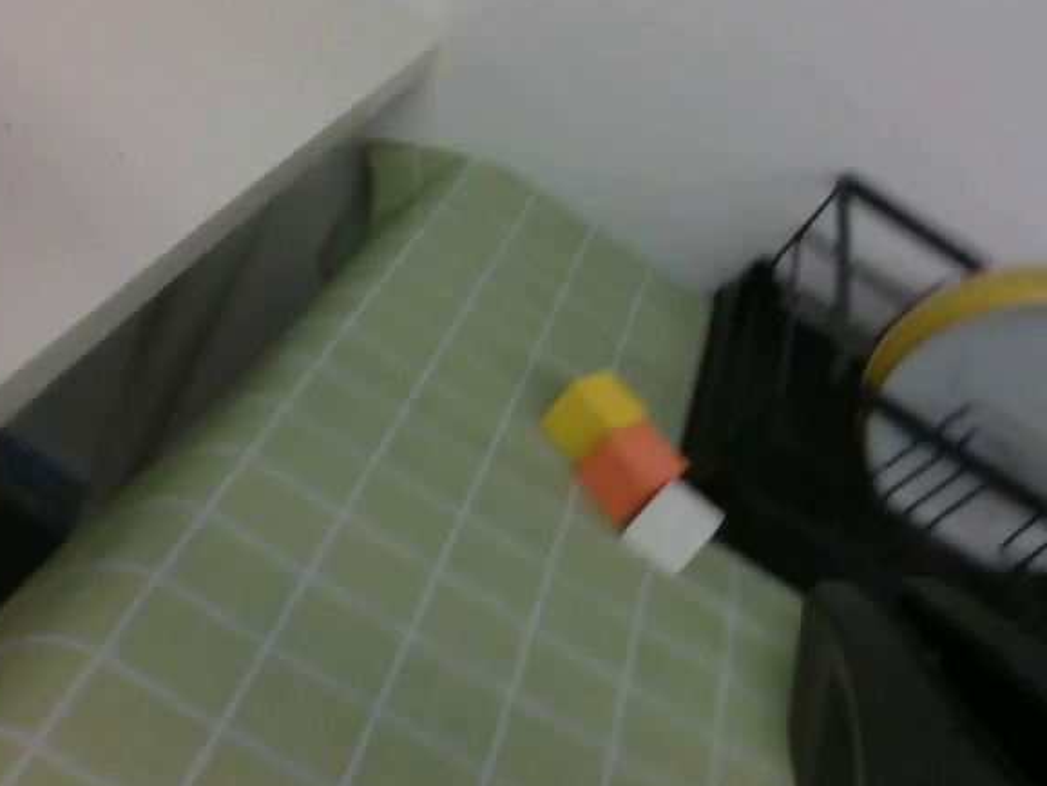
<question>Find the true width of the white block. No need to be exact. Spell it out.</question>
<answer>four centimetres</answer>
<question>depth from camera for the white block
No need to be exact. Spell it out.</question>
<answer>fifty-five centimetres</answer>
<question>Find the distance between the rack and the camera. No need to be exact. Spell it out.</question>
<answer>sixty-two centimetres</answer>
